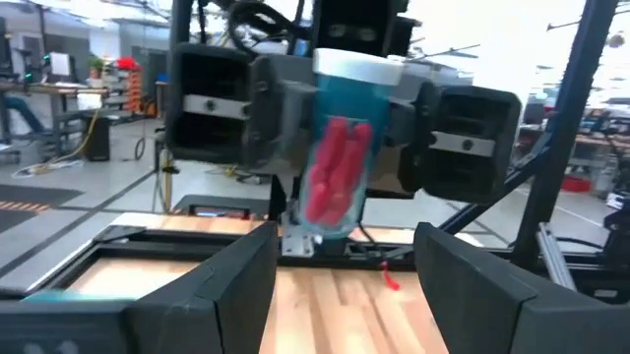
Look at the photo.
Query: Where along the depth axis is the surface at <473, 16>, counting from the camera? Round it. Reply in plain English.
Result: The depth is 4.1 metres.
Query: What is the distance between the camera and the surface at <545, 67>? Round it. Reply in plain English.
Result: It's roughly 3.9 metres from the lens.
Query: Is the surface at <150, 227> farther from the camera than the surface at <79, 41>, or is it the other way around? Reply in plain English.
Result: The farther one is the surface at <79, 41>.
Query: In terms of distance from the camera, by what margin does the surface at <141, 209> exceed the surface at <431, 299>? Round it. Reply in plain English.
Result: 2.6 metres farther.
